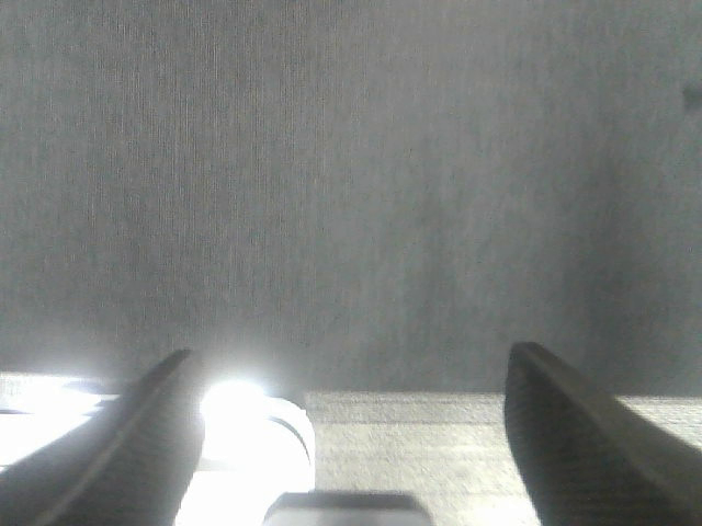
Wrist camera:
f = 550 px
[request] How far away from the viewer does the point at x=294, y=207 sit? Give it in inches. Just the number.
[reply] 14.1
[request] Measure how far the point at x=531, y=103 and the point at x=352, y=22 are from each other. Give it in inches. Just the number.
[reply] 5.0
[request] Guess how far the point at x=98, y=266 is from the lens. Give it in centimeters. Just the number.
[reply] 35.7
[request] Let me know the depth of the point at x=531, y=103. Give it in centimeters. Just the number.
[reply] 35.8
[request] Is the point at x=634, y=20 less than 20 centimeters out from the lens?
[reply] no
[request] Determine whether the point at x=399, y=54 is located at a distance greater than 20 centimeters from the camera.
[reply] yes
